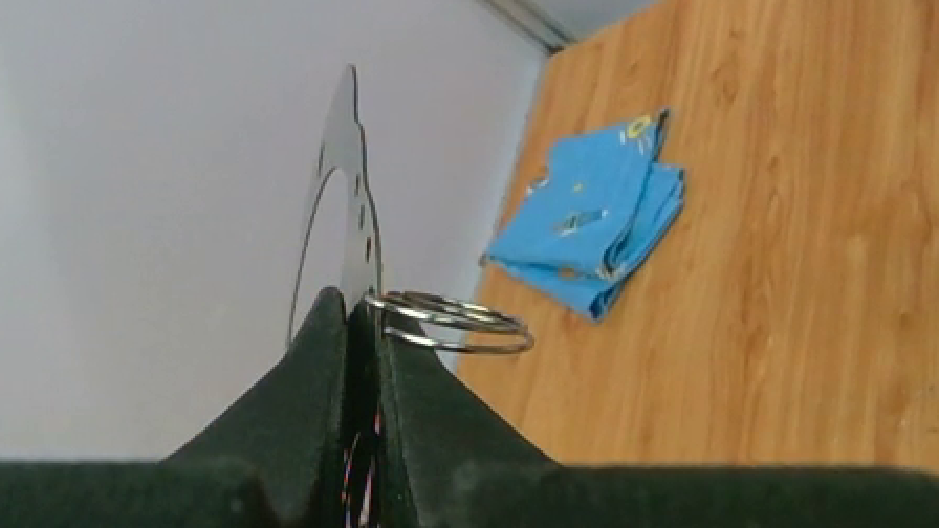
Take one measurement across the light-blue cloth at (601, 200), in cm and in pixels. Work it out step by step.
Actual span ≈ 18.6 cm
Edge pixels: (545, 293), (653, 118)
Apparent span = √((653 - 545)² + (293 - 118)²) = 206 px
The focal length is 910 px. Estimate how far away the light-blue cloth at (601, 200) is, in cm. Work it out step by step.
Depth = focal length · actual span / apparent span = 910 · 18.6 / 206 = 82.2 cm
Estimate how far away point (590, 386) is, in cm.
72.2
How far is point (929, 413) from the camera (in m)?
0.488
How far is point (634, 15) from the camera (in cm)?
96.3
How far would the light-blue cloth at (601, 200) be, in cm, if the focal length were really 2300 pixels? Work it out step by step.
Depth = focal length · actual span / apparent span = 2300 · 18.6 / 206 = 207.7 cm
